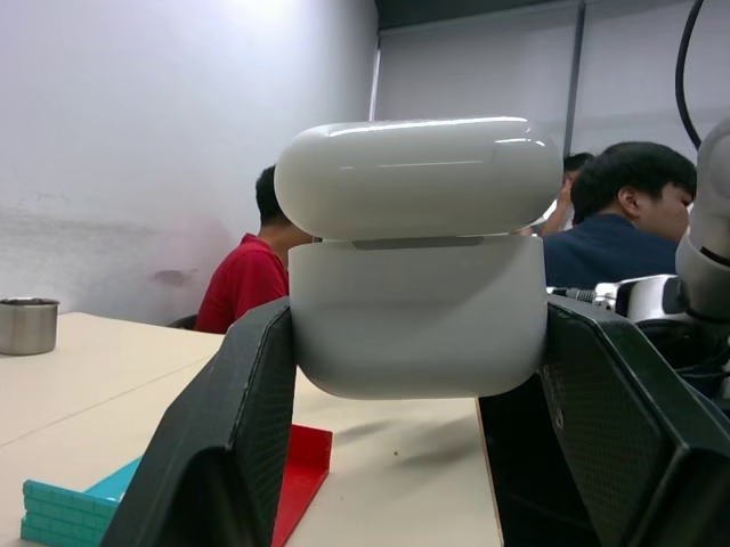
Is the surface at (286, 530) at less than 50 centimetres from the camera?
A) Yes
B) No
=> A
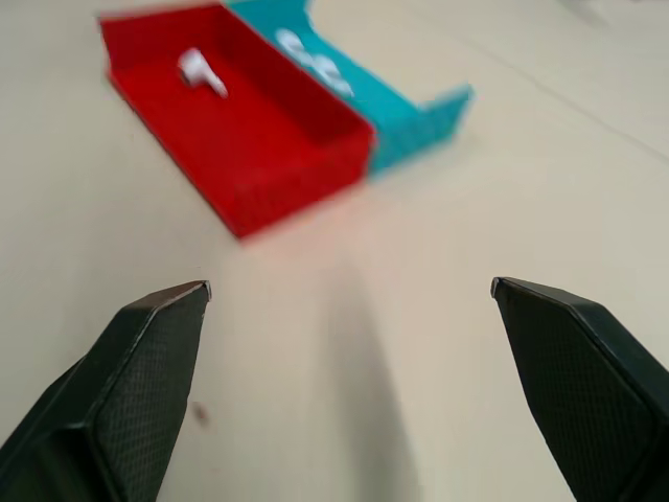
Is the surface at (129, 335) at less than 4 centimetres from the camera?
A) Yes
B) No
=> B
